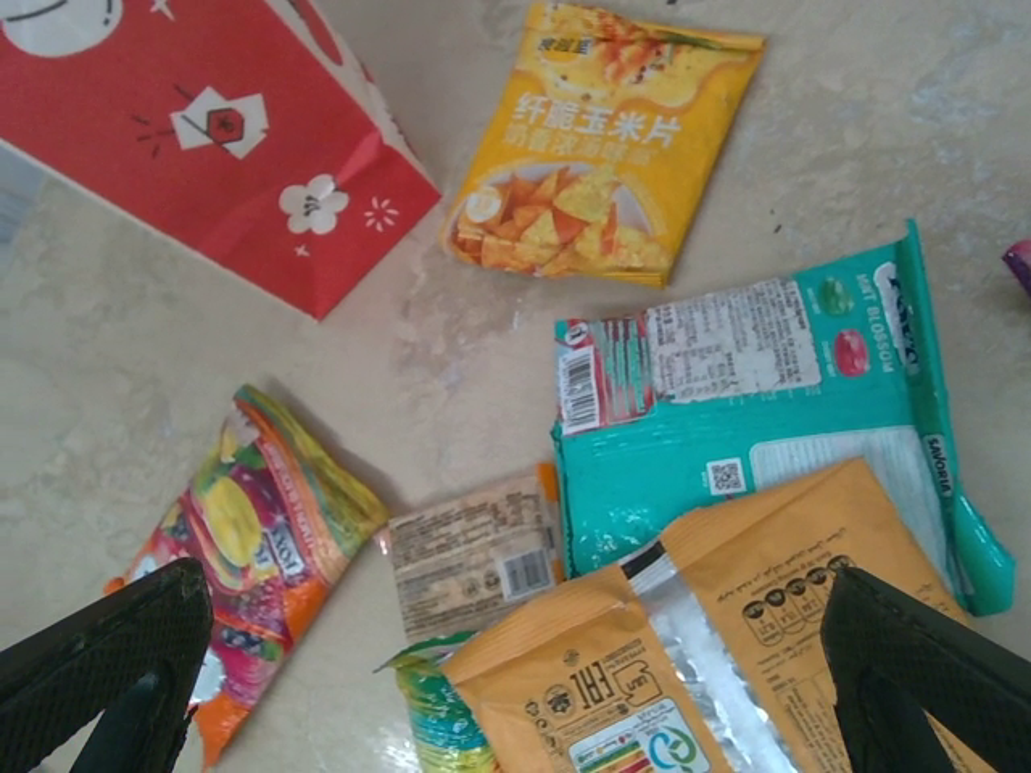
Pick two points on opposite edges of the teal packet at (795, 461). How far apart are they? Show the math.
Real size ≈ 13.9 cm
Edges: (566, 528), (947, 418)
Size in the image = sqrt((947 - 566)^2 + (528 - 418)^2) = 397 px
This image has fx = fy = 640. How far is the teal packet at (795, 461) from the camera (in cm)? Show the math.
Distance = focal length * real size / size in the image = 640 * 13.9 / 397 = 22.4 cm
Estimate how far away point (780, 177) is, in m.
0.29
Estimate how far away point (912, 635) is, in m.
0.07
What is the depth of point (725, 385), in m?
0.24
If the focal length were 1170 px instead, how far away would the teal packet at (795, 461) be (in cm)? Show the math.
Distance = focal length * real size / size in the image = 1170 * 13.9 / 397 = 41.0 cm
